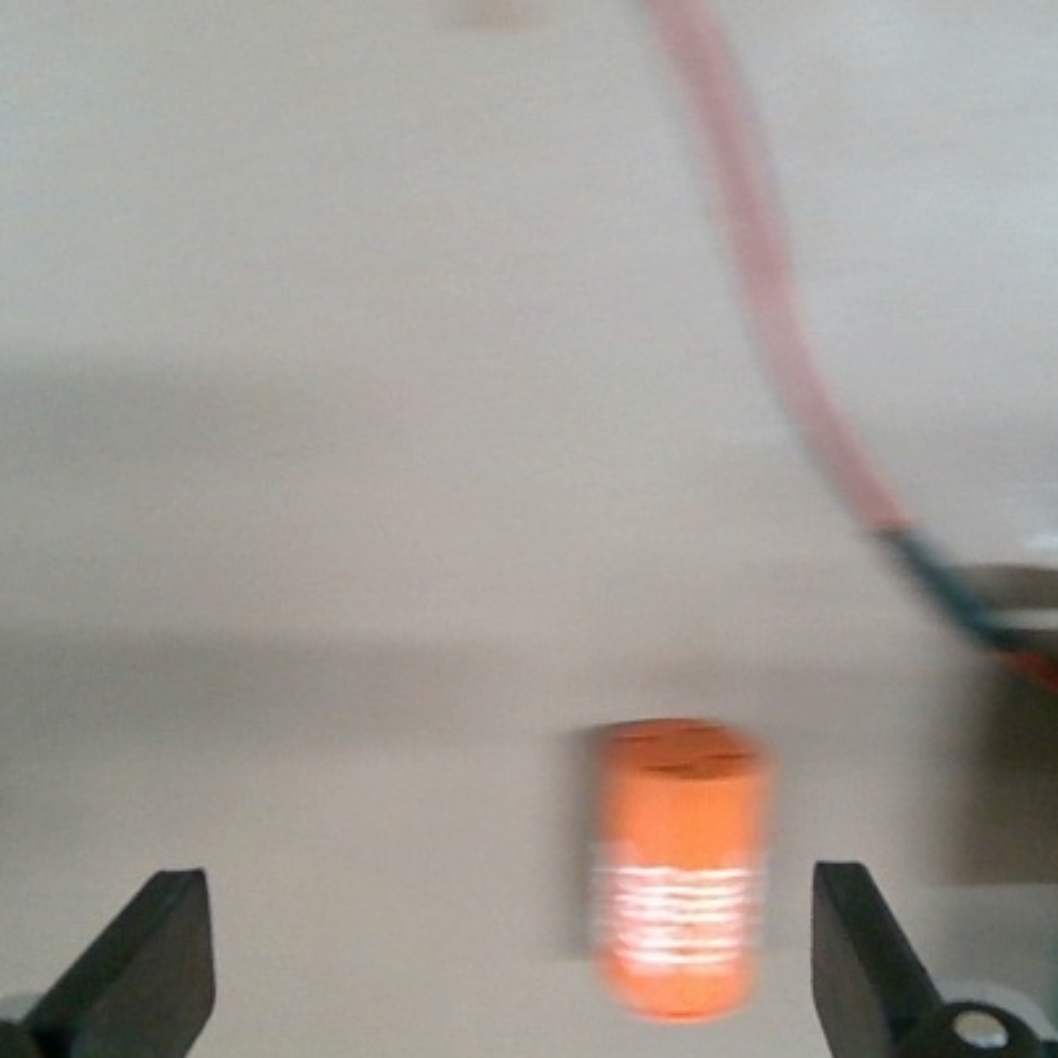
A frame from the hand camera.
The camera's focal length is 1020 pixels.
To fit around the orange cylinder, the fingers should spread 0.050 m.
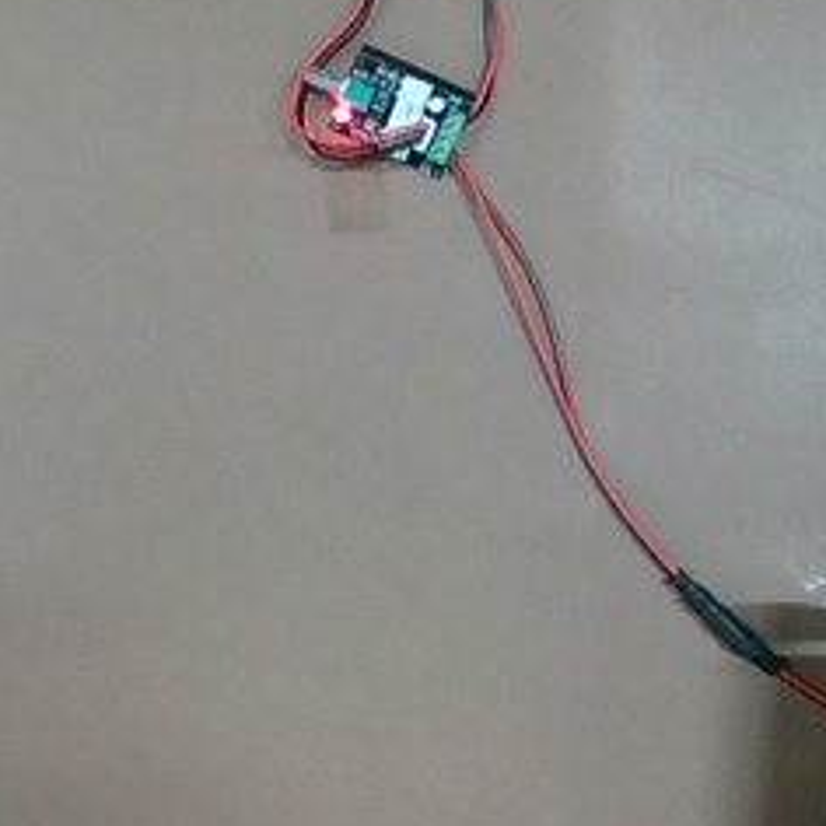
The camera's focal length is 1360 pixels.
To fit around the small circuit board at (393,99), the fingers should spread 0.033 m.
